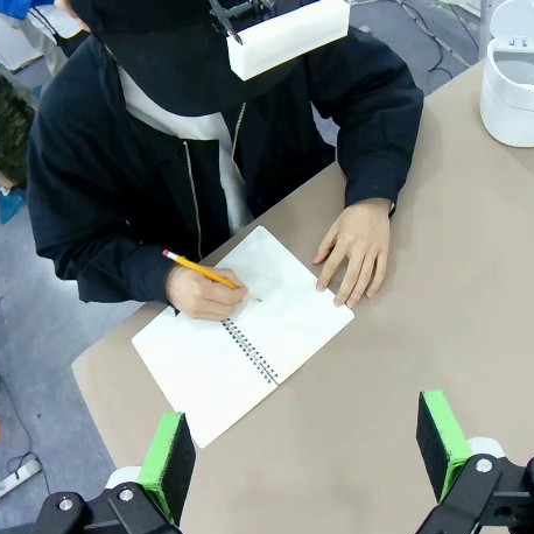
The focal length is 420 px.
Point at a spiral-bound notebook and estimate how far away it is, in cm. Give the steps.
Position in the image: (215, 370)
Endpoints: (166, 397), (308, 271)
Apparent size = √((308 - 166)² + (397 - 271)²) = 190 px
Actual size ≈ 27.7 cm
Distance = focal length × actual size / apparent size = 420 × 27.7 / 190 = 61.2 cm
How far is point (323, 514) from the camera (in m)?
0.477
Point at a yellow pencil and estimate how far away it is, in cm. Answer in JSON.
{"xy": [170, 255], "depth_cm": 55.9}
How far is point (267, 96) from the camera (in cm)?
54.7
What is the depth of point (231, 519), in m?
0.504
